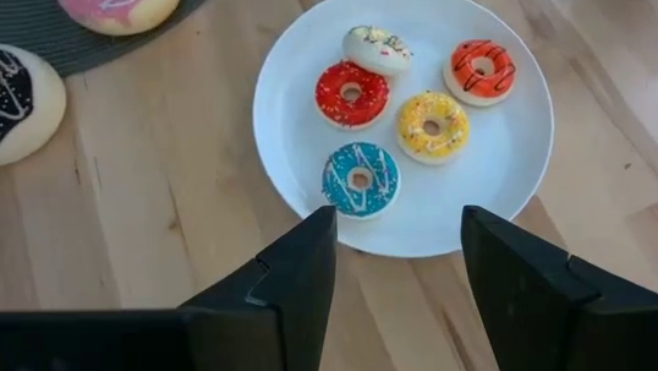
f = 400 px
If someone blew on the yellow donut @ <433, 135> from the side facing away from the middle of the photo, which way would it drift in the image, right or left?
left
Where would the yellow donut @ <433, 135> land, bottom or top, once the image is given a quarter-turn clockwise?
bottom
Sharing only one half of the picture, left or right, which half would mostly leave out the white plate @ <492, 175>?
left
